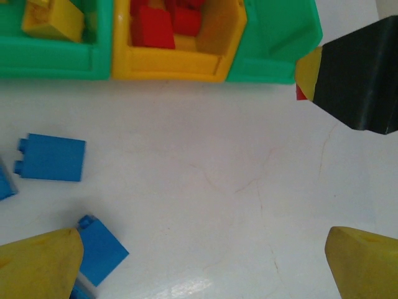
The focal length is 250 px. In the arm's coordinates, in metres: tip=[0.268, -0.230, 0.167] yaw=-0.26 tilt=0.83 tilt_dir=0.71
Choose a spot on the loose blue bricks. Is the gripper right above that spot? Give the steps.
Loose blue bricks: at (52, 157)
Where the gripper would land: (115, 218)
Gap right in the picture: about -0.054 m
Gap up in the picture: about 0.047 m
Picture right, in the arm's axes = (cos(yaw), sin(yaw)) = (cos(-0.26), sin(-0.26)) = (0.966, -0.257)
Picture up, in the arm's axes = (-sin(yaw), cos(yaw)) = (0.257, 0.966)
Move = gap right * picture right + gap up * picture up = -0.054 * (0.966, -0.257) + 0.047 * (0.257, 0.966) = (-0.040, 0.059) m
New position = tip + move = (0.268, -0.230) + (-0.040, 0.059) = (0.228, -0.171) m
Distance to move = sqrt((-0.040)^2 + 0.059^2) = 0.071 m
Lined up (within 0.02 m)? 0.071 >= 0.02, so no
